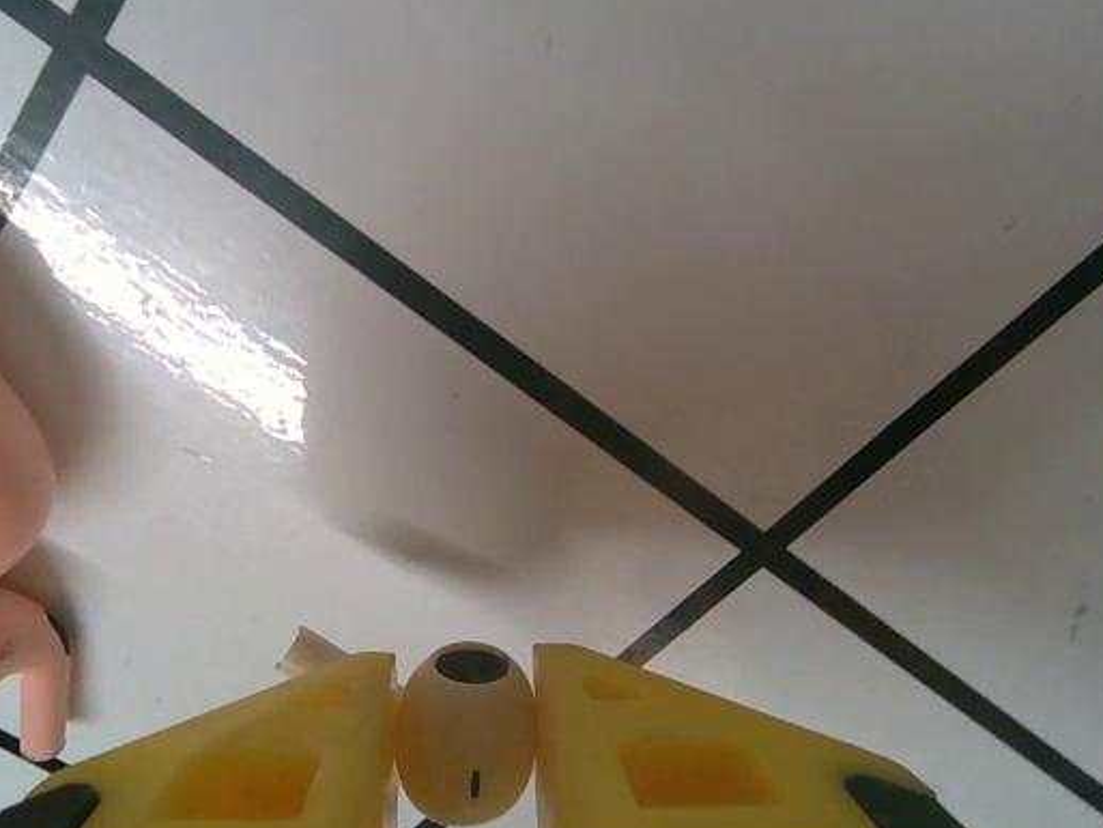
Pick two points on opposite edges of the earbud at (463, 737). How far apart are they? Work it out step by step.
True size: about 1.7 cm
Edge pixels: (456, 644), (471, 824)
Size in the image = sqrt((471 - 456)^2 + (824 - 644)^2) = 181 px
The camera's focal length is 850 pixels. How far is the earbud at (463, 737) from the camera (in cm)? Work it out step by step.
Depth = focal length * true size / size in the image = 850 * 1.7 / 181 = 8.0 cm
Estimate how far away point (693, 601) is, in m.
0.114
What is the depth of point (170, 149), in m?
0.091
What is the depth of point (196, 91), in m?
0.088
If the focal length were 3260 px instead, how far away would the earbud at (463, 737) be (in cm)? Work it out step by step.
Depth = focal length * true size / size in the image = 3260 * 1.7 / 181 = 30.6 cm
